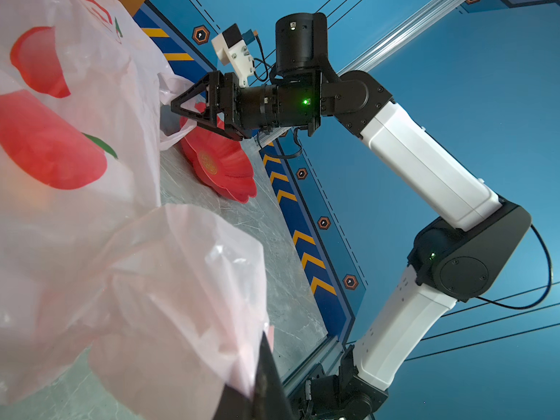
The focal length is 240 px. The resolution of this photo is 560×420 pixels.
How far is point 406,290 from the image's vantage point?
1.260 ft

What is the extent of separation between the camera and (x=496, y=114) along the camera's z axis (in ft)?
2.362

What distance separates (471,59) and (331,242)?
63.8cm

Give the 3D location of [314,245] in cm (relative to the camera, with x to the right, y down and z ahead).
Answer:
(11.3, 11.6, 87.2)

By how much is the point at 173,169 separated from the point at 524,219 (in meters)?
0.497

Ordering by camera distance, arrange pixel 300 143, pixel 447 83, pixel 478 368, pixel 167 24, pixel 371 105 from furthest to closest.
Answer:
pixel 300 143
pixel 447 83
pixel 478 368
pixel 167 24
pixel 371 105

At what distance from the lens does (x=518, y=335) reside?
63.8 centimetres

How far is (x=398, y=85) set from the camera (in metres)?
0.841

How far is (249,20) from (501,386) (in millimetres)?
1025

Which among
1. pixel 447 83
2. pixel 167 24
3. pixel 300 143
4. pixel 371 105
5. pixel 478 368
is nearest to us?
pixel 371 105

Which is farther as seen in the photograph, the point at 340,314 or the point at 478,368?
the point at 340,314

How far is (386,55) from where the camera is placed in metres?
0.862

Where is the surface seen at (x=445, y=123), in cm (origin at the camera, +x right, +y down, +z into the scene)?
(47.5, -23.7, 76.8)

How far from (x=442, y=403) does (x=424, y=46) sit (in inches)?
37.57

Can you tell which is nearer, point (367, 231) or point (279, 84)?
point (279, 84)

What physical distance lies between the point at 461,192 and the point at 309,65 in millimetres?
240

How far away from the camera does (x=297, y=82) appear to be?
333 millimetres

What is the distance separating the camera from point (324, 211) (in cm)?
88.6

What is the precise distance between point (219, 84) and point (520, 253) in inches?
30.53

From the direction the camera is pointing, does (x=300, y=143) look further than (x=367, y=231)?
Yes

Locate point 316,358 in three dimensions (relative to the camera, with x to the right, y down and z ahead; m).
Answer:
(0.082, 0.332, 0.602)

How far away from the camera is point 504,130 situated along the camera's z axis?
70.7cm

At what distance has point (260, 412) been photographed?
2.39 inches
